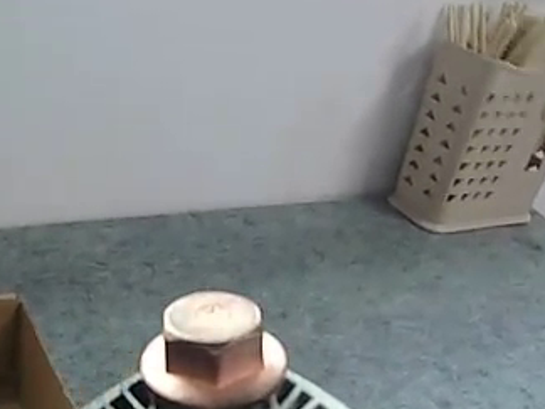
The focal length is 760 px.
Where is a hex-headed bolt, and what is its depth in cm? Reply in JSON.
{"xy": [212, 330], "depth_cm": 11.2}
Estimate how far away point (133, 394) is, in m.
0.12
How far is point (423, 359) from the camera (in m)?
0.50
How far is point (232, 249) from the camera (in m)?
0.57
